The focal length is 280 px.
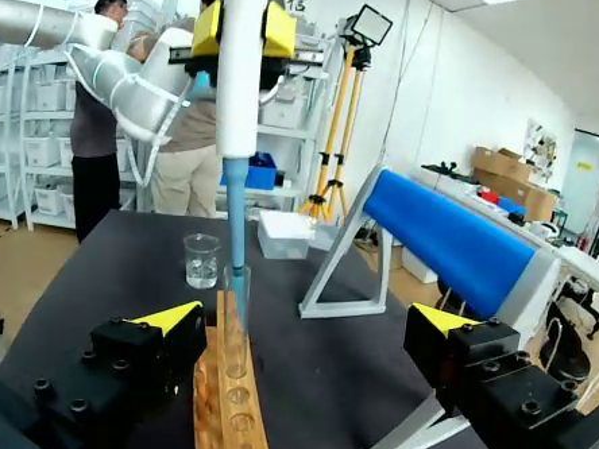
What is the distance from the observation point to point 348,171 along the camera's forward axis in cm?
262.1

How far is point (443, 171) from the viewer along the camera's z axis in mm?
2179

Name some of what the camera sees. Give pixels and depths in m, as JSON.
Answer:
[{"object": "rack", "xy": [230, 398], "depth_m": 0.223}, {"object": "blue roll", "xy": [458, 247], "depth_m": 0.236}]

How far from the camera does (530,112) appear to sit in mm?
2878

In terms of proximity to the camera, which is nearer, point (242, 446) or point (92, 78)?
point (242, 446)

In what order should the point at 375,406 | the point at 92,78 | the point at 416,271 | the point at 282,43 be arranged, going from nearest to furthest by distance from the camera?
the point at 282,43, the point at 375,406, the point at 92,78, the point at 416,271

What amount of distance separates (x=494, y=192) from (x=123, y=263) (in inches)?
133.12

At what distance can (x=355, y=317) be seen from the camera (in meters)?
0.492

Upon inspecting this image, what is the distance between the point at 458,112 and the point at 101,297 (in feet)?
11.042

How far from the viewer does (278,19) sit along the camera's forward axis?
135 millimetres

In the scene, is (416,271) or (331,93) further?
(416,271)

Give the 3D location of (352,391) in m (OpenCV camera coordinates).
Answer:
(0.070, 0.229, 0.336)

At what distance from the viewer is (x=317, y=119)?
6.989 ft

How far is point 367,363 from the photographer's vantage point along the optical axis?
0.388 meters

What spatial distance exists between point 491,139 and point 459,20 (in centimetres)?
154.1

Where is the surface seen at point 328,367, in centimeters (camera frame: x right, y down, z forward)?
(4.0, 20.8, 37.5)

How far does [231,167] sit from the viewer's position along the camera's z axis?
0.545 ft

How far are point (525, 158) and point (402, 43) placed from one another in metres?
2.617
